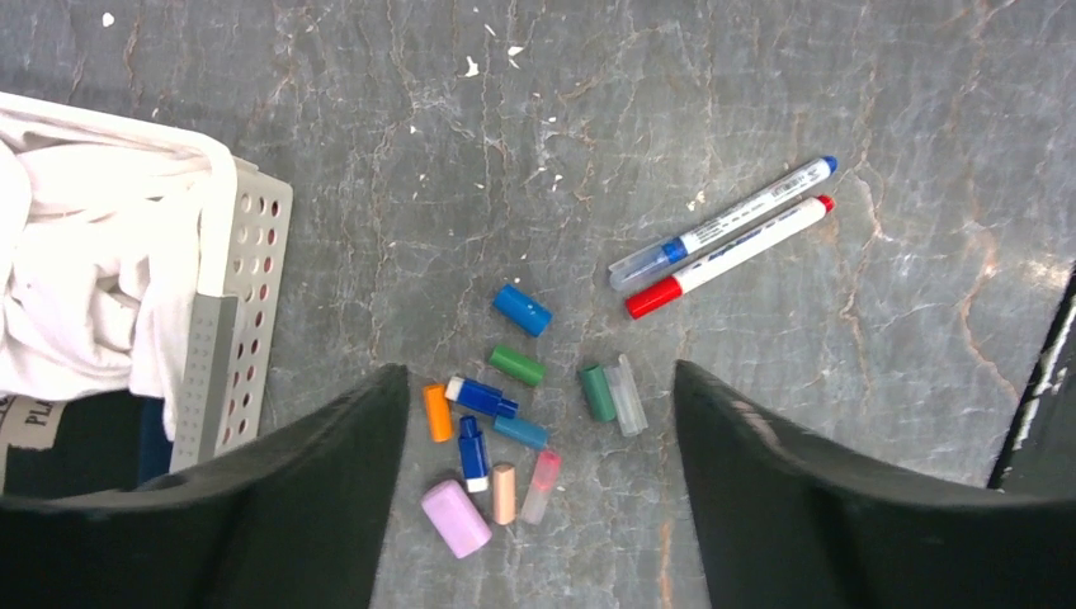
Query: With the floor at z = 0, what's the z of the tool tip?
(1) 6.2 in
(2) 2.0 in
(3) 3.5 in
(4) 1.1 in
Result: (1) 6.2 in
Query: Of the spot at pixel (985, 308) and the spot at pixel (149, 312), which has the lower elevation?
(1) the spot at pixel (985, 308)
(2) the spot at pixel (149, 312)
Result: (1) the spot at pixel (985, 308)
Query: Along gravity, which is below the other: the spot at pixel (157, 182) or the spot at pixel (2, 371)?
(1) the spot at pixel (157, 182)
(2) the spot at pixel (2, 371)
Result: (1) the spot at pixel (157, 182)
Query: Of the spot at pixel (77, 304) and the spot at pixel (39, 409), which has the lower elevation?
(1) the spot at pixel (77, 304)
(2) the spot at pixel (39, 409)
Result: (2) the spot at pixel (39, 409)
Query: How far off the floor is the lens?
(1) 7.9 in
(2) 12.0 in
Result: (2) 12.0 in
